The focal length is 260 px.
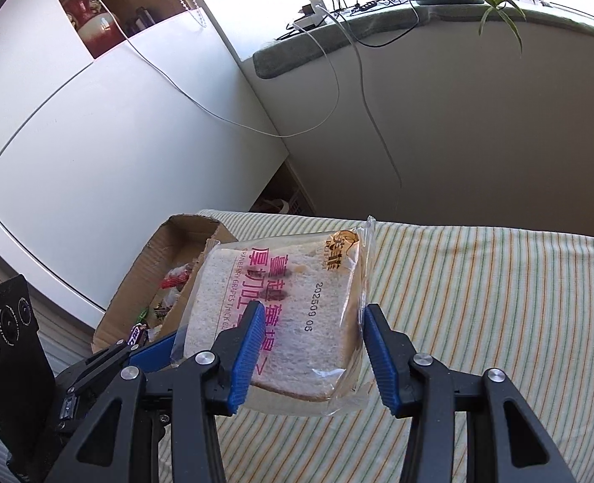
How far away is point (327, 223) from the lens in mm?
317

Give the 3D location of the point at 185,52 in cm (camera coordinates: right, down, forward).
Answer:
(-25.6, -42.3, 42.8)

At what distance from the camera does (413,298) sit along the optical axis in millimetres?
212

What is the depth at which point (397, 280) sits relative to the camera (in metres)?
0.230

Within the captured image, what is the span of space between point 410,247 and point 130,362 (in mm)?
261

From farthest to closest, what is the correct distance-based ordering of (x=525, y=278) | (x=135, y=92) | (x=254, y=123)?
(x=254, y=123) → (x=135, y=92) → (x=525, y=278)

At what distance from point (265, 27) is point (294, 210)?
607mm

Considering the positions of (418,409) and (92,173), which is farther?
(92,173)

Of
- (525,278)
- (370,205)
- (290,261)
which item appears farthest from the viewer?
(370,205)

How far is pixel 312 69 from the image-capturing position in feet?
1.579

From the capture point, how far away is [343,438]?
0.162 metres

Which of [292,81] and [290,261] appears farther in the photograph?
[292,81]

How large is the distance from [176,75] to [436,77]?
0.526m

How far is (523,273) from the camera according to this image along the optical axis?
16.5 centimetres

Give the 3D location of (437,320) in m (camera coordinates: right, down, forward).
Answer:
(0.118, 0.067, 0.189)

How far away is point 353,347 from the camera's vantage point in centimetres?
10.5

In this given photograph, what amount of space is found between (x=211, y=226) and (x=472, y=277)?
0.313m

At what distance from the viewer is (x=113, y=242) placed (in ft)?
1.292

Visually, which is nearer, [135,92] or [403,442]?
[403,442]

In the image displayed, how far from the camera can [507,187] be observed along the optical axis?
446mm

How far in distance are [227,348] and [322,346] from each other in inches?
1.64

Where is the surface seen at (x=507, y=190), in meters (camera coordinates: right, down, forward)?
(0.488, -0.122, 0.449)
